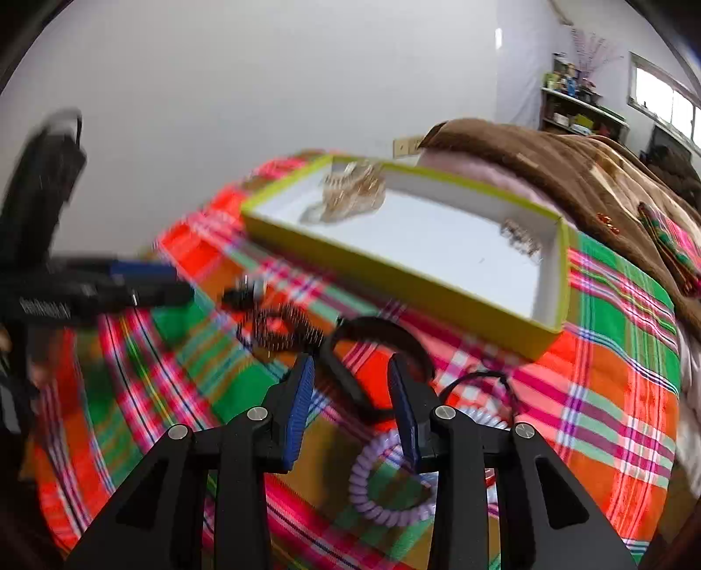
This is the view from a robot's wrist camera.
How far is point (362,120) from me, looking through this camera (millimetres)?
916mm.

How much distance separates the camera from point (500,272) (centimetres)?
19cm.

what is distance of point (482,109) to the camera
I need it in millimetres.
1118mm.

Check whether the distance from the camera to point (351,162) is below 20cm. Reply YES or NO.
NO.

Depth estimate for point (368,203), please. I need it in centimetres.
25cm.

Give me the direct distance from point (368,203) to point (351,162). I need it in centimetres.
9cm.

